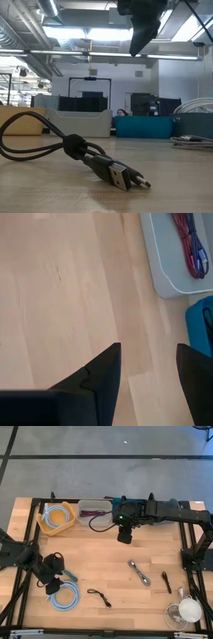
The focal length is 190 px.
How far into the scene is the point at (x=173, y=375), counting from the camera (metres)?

about 0.320 meters

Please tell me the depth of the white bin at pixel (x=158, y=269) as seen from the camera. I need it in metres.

about 0.288 meters

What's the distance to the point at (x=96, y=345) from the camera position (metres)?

about 0.316 meters

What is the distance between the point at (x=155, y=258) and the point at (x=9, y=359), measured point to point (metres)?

about 0.266 meters

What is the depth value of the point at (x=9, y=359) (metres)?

about 0.305 meters

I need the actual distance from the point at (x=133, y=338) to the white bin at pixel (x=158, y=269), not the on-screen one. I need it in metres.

about 0.118 meters

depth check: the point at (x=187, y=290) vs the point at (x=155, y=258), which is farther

the point at (x=187, y=290)

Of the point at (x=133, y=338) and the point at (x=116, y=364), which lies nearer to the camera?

the point at (x=116, y=364)

